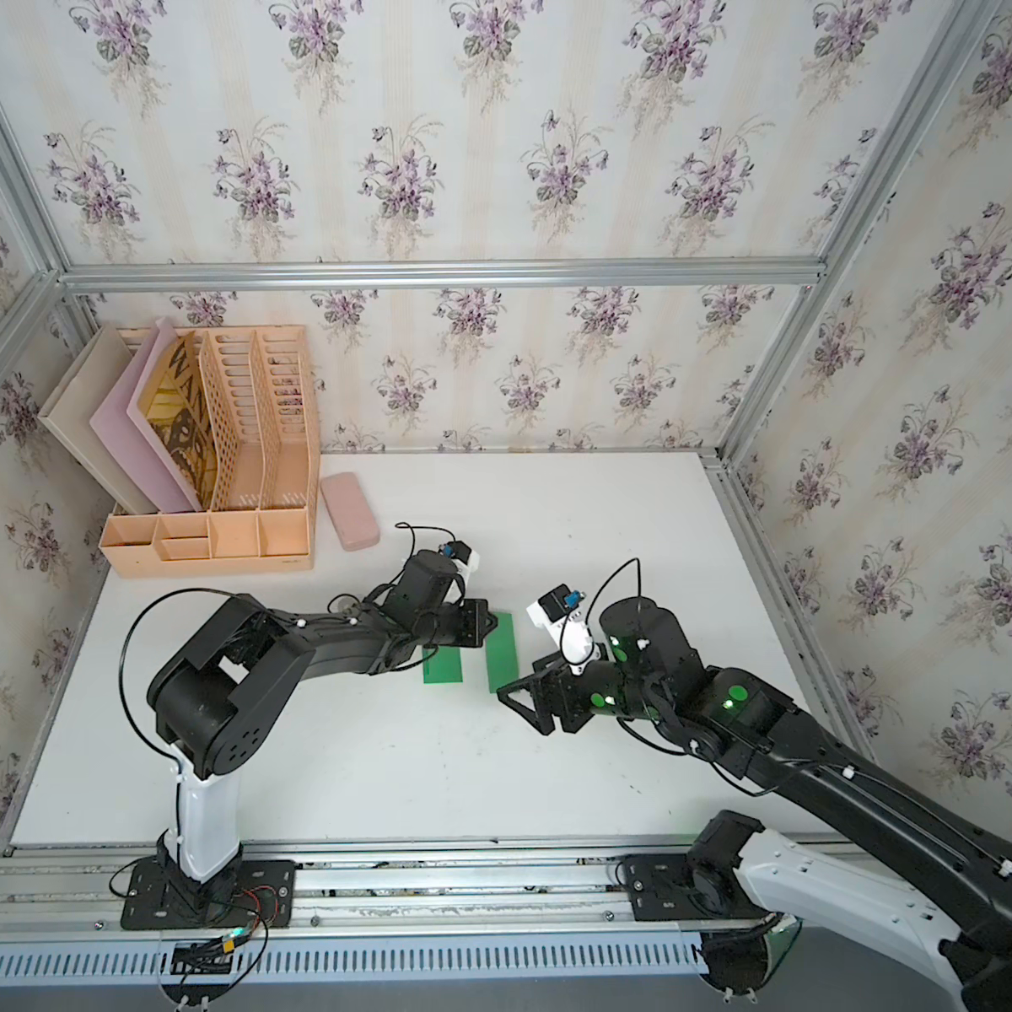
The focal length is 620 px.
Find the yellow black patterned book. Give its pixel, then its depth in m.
(175, 404), 1.000 m
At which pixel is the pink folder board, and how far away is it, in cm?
(121, 412), 86.9 cm
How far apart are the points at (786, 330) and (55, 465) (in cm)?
123.2
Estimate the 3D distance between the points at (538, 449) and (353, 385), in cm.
40.0
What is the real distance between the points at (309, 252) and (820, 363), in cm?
85.7
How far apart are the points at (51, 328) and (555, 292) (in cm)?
81.7
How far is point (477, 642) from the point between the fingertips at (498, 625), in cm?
11.2
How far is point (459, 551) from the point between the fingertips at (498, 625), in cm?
13.8
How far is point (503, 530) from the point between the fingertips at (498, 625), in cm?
22.4
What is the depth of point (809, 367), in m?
1.049
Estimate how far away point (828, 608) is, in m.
1.020
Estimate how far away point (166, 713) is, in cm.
52.4
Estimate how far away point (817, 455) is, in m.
1.038
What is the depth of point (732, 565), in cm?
109.4
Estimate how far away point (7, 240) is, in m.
0.863
